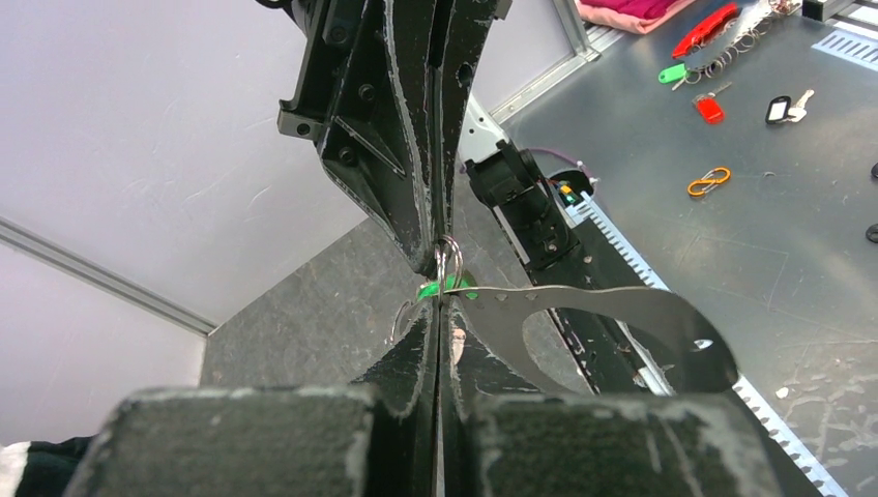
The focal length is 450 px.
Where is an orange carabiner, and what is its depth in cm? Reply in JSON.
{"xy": [718, 176], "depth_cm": 54.9}
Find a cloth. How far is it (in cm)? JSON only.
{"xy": [638, 26], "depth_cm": 76.6}
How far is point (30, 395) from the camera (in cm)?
69.3
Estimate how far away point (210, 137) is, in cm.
78.7
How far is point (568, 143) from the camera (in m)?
0.730
